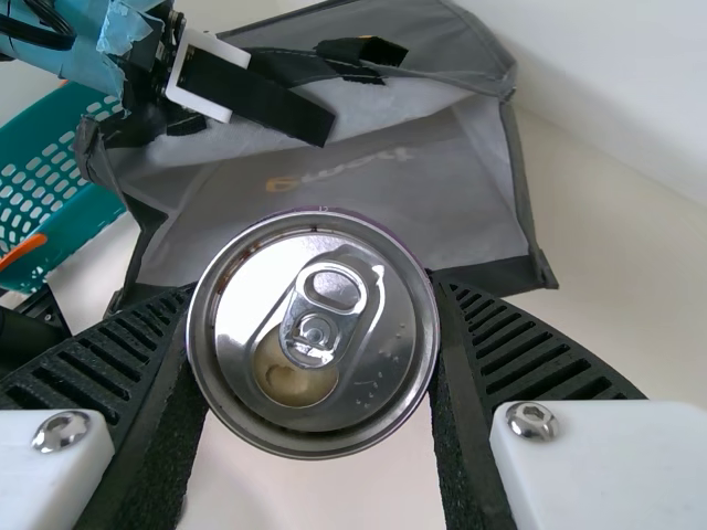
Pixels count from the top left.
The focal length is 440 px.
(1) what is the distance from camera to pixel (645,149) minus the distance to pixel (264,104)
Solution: I'd say 7.8 inches.
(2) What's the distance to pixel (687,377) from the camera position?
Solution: Pixel (687,377) sits about 14.5 inches away.
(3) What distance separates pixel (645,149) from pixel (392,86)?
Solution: I get 12.7 inches.
